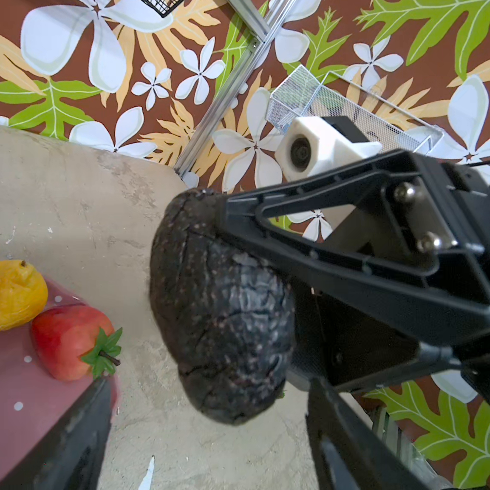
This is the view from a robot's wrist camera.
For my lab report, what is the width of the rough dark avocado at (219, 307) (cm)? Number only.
5
